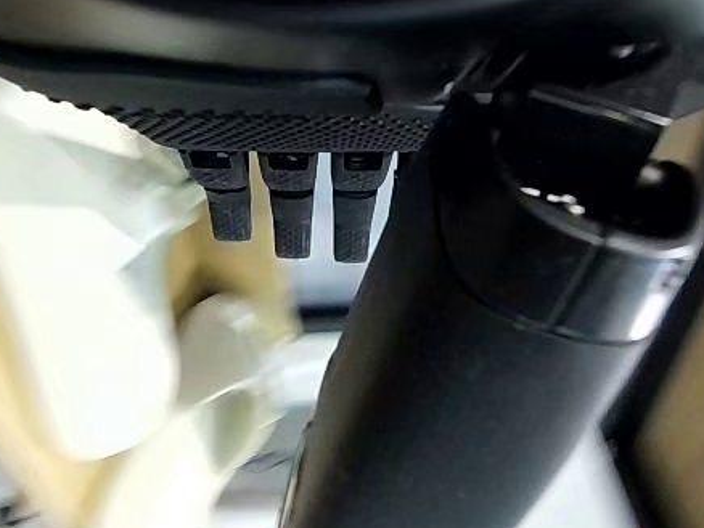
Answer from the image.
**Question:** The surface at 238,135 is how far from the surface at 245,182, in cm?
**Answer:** around 8.2 centimeters

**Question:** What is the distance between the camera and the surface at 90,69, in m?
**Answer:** around 0.054 meters

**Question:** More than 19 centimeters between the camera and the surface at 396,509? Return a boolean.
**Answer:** false

